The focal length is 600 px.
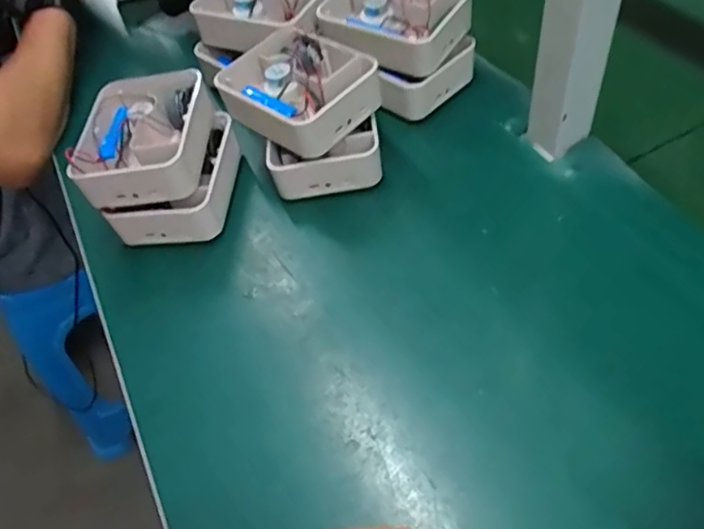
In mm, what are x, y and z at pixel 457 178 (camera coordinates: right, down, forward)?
(94, -77, 539)

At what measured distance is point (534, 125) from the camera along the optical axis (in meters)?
0.531

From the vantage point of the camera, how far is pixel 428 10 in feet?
1.839

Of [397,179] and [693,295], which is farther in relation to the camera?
[397,179]

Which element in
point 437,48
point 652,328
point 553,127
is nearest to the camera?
point 652,328

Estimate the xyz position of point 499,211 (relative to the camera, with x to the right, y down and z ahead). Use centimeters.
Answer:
(12.7, -4.6, 51.6)

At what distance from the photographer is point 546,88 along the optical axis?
0.494 meters

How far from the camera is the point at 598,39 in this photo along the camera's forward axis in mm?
450

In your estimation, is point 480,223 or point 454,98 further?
point 454,98

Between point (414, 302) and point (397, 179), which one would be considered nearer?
point (414, 302)

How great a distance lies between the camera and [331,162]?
1.707 feet

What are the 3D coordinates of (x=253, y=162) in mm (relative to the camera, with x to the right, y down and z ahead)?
(-97, -101, 594)

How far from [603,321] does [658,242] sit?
82 mm

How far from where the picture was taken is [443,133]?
57.8 centimetres

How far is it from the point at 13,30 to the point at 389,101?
51.4 cm

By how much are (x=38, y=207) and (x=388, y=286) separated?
0.541 metres

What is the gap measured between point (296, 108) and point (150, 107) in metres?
0.130

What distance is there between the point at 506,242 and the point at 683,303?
0.141m

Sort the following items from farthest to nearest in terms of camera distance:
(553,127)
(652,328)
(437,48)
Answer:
(437,48), (553,127), (652,328)

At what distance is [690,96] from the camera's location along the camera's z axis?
1.829 ft

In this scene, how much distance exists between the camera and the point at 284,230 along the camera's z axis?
0.540m

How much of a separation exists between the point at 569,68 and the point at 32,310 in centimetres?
83.3

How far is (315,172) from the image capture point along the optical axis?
20.70 inches
